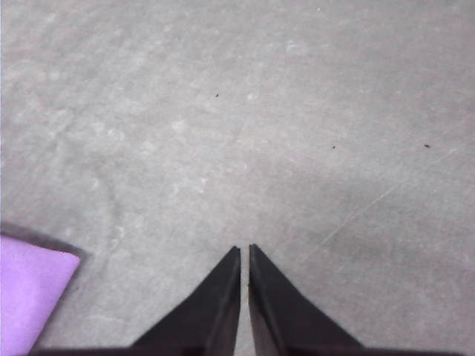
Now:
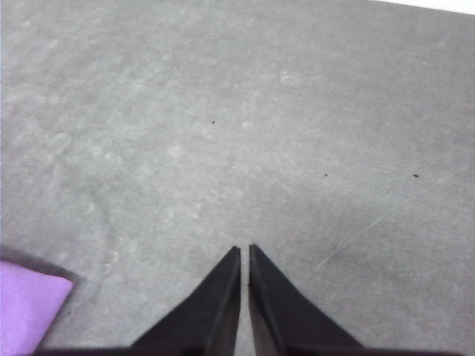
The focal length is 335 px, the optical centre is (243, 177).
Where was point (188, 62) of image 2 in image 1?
[189, 33]
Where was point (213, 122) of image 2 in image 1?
[217, 95]
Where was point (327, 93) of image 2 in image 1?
[335, 62]
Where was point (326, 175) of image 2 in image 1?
[334, 147]
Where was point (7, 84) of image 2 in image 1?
[6, 60]
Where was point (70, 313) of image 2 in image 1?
[78, 288]
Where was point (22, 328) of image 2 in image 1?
[31, 303]
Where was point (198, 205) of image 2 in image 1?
[203, 180]
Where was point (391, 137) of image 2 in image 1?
[402, 107]
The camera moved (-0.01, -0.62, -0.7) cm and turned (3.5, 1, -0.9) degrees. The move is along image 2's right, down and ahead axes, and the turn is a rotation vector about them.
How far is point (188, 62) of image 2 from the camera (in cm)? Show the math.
Match in image 1: (189, 33)
Lens distortion: small
Corrected for the turn = (189, 33) rotated by (-3.5, -1, 0.9) degrees = (186, 55)
Parallax in y = 55 - 62 = -7 px, too small to triangulate
Depth ≈ 45.5 cm
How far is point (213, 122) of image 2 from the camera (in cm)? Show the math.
Match in image 1: (217, 95)
Lens distortion: small
Corrected for the turn = (217, 95) rotated by (-3.5, -1, 0.9) degrees = (213, 116)
Parallax in y = 116 - 122 = -6 px, too small to triangulate
Depth ≈ 39.6 cm
